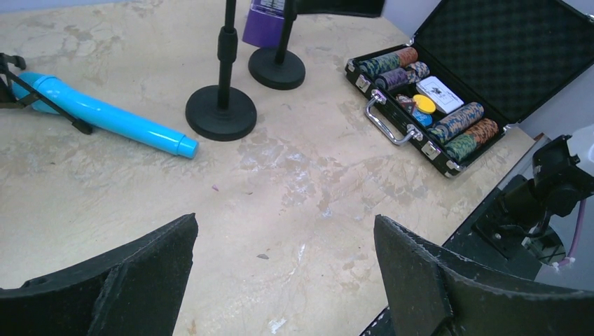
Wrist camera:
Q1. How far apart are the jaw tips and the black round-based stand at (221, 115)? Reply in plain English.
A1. The distance separating the black round-based stand at (221, 115) from the fingertips is 13.7 inches.

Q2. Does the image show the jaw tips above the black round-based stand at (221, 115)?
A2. No.

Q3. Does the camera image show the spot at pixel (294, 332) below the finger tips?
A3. Yes.

